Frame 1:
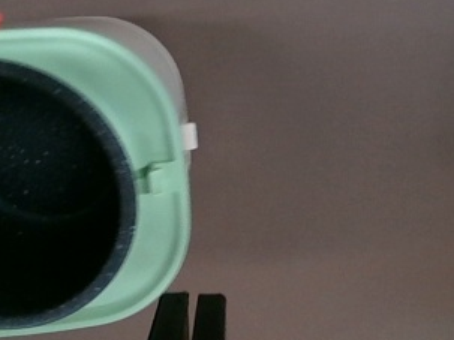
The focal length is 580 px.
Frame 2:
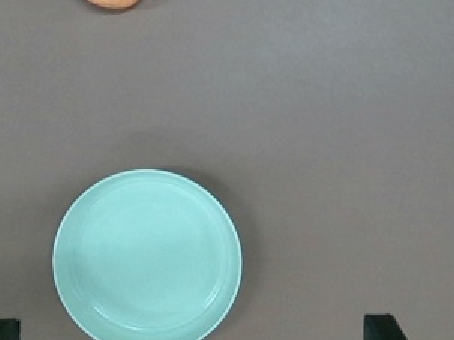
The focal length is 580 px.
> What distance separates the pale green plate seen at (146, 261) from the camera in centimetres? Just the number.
64.0
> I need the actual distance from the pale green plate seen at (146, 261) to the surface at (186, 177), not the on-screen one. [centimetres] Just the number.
10.1
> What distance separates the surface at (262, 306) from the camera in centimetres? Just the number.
65.1
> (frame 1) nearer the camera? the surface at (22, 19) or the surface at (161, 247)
surface at (161, 247)
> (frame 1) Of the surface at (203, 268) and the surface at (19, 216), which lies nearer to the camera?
surface at (19, 216)
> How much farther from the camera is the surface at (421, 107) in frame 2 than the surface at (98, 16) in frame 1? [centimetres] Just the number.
19.7
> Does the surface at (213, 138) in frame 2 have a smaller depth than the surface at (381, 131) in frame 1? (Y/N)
N.
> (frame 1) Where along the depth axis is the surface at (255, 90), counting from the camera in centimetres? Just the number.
44.2
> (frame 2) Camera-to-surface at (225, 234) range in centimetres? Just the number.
62.5
